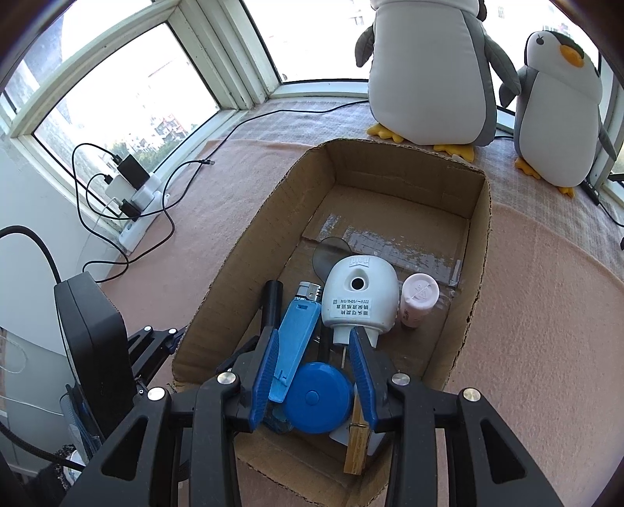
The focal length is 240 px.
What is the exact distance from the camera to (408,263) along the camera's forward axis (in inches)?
7.80

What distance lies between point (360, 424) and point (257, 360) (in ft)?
0.27

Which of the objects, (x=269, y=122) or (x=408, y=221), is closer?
(x=408, y=221)

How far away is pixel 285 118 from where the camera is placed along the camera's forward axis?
0.39 m

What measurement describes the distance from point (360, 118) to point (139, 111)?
1.464 ft

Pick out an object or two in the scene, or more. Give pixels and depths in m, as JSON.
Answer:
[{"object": "black cylinder", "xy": [273, 300], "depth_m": 0.204}, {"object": "pink bottle", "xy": [417, 300], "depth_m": 0.115}, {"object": "round blue tape measure", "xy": [316, 398], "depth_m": 0.139}, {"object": "open cardboard box", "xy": [390, 156], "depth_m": 0.196}, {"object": "wooden clothespin", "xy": [357, 441], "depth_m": 0.117}, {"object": "blue lighter", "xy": [296, 332], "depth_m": 0.178}]

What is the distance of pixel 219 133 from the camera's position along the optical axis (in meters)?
0.44

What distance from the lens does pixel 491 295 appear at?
16.7 cm

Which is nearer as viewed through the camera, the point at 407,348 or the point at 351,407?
the point at 351,407

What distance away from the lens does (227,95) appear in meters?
0.43

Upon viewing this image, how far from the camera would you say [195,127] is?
44.8 cm

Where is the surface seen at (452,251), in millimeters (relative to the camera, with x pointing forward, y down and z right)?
(189, -17, 123)

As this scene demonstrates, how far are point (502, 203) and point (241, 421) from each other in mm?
288

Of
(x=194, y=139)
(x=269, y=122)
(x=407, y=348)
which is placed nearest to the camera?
(x=407, y=348)

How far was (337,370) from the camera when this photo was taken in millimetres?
147

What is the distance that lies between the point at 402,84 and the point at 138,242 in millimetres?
483

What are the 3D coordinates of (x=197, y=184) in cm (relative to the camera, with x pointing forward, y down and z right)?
(37.2, -15.4, -20.5)

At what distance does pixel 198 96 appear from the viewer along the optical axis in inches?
16.09
